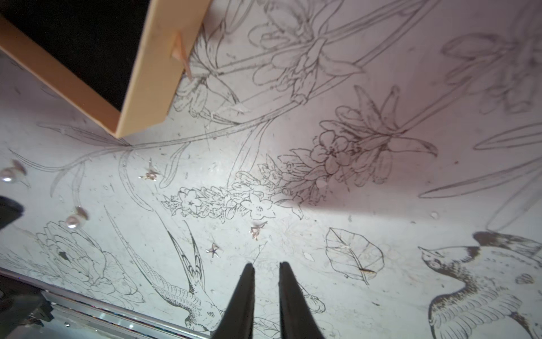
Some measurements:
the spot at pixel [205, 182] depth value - 13 centimeters
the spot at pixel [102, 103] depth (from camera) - 9 centimeters
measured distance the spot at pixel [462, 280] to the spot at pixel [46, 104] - 29 centimeters
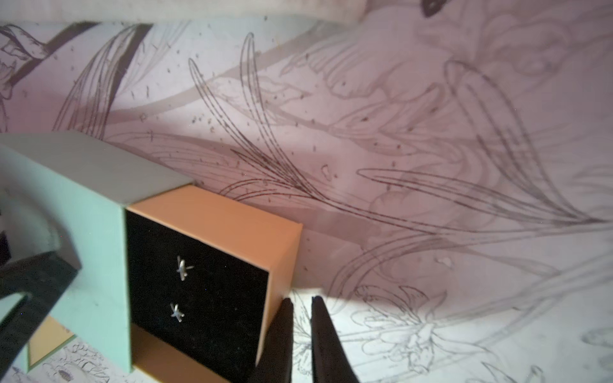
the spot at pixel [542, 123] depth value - 6 centimeters
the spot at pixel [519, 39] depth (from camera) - 6 centimeters
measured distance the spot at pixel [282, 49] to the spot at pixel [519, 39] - 7 centimeters
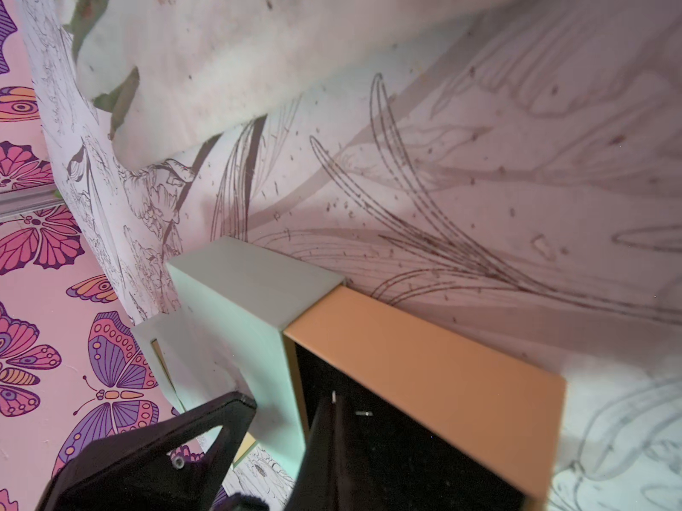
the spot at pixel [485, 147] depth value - 7 centimeters
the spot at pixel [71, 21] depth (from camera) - 15 centimeters
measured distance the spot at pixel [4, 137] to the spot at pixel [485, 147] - 69 centimeters
